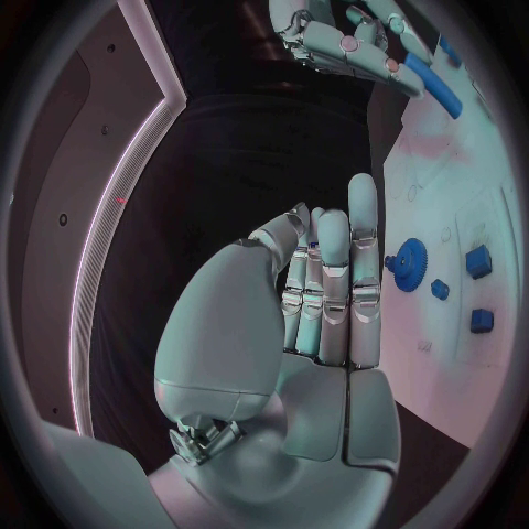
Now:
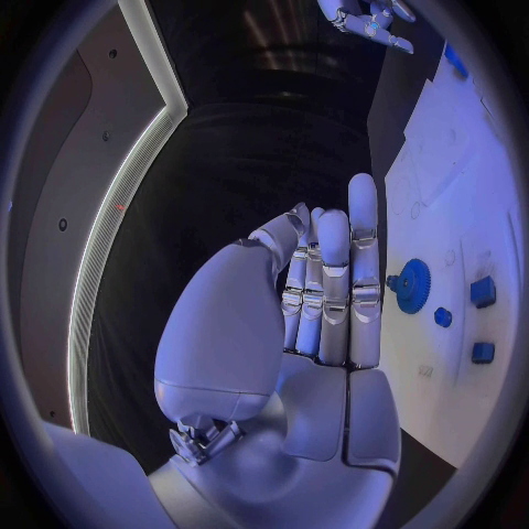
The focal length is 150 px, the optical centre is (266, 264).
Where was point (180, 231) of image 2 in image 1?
[180, 222]
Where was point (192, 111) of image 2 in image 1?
[191, 103]
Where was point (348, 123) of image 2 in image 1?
[347, 114]
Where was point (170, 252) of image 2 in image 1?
[171, 243]
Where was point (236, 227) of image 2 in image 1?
[236, 216]
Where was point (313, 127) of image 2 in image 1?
[312, 117]
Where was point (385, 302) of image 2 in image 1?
[383, 283]
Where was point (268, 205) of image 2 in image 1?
[268, 194]
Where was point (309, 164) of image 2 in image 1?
[308, 153]
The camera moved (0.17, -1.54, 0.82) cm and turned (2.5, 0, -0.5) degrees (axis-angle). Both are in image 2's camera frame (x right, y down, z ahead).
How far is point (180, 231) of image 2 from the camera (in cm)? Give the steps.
In image 1: (180, 222)
Lens distortion: too large to triangulate
Depth by eye ≈ 70.9 cm
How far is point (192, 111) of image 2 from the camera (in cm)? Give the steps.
In image 1: (191, 103)
Lens distortion: too large to triangulate
Depth by eye ≈ 111.7 cm
